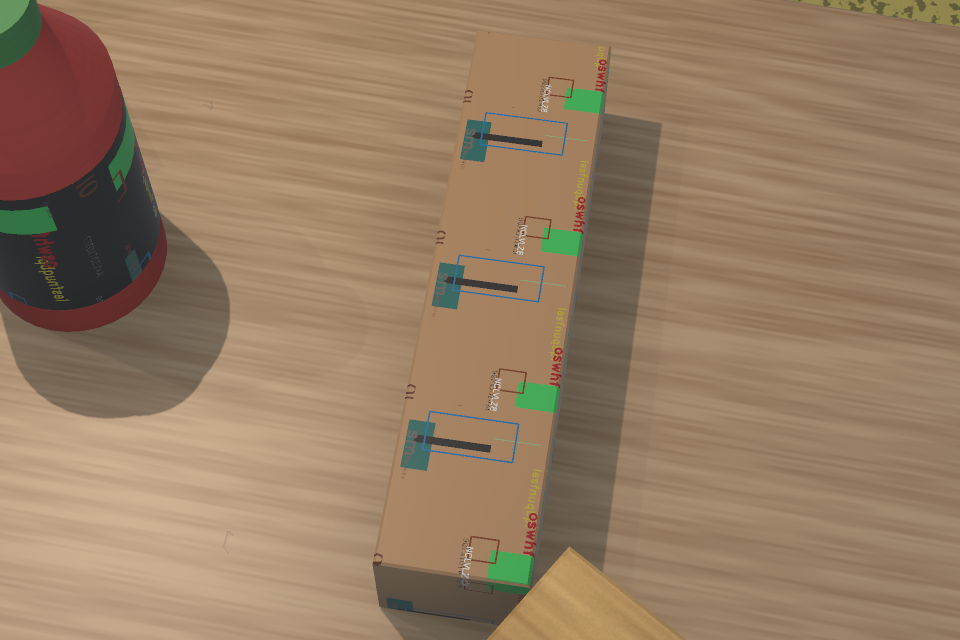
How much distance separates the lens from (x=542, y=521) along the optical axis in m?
0.529

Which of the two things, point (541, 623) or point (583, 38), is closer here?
point (541, 623)

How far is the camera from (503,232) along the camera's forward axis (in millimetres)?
540

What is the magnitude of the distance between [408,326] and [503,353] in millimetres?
57

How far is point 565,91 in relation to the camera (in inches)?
22.20

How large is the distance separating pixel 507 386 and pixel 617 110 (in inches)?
5.36

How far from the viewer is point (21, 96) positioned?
0.474 meters

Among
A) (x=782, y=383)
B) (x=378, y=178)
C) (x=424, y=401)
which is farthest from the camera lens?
(x=378, y=178)

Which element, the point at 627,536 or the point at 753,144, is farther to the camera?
the point at 753,144

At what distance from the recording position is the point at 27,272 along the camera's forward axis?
53.3 centimetres

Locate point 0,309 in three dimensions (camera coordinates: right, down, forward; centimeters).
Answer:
(-15.6, -0.3, 57.1)

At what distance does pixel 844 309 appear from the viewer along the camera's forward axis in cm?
57.1

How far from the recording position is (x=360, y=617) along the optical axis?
1.714 feet

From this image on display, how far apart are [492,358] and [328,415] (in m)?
0.064

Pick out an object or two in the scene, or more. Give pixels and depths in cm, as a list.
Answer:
- box [494, 333]: 52.3 cm

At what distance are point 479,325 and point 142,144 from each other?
152 millimetres

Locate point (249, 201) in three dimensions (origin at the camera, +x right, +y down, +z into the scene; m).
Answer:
(-0.078, -0.040, 0.590)

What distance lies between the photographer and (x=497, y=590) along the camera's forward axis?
1.618ft
